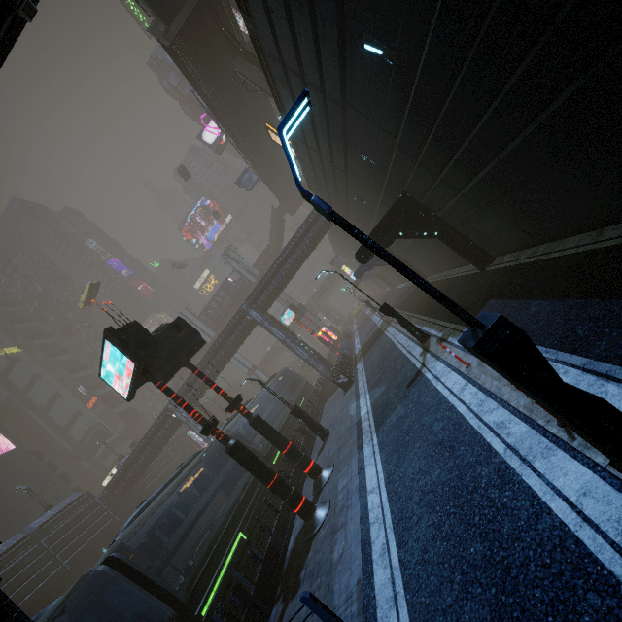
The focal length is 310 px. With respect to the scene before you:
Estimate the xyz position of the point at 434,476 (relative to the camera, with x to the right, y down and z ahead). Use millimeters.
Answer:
(2682, 3586, 6730)

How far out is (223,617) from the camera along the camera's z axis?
8.77 metres

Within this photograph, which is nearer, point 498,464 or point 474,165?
point 498,464

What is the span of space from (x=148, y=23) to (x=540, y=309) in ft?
326

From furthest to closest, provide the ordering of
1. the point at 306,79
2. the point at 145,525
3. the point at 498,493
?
1. the point at 145,525
2. the point at 306,79
3. the point at 498,493

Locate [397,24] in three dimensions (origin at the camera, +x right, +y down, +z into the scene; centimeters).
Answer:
(192, -632, 687)

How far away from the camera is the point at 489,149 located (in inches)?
313

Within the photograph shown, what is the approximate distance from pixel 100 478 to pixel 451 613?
81.4 m

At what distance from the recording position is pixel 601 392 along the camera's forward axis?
15.4ft

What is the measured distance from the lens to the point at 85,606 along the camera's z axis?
8875 mm

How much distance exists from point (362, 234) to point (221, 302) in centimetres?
5765

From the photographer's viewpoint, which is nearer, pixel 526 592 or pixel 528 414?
pixel 526 592

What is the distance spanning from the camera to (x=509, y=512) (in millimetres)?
4617

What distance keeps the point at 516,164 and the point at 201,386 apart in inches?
1301

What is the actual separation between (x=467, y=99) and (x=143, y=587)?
51.1 feet

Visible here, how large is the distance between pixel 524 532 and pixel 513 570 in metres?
0.49

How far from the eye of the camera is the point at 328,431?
17.6 metres

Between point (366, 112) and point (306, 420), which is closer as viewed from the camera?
point (366, 112)

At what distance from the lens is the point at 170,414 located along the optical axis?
112 feet

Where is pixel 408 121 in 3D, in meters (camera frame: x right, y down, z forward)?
(2.91, -5.62, 9.25)

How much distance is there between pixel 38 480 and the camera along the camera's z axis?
42.0m

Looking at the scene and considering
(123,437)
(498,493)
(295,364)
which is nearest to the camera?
(498,493)

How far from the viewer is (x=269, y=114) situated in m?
33.9
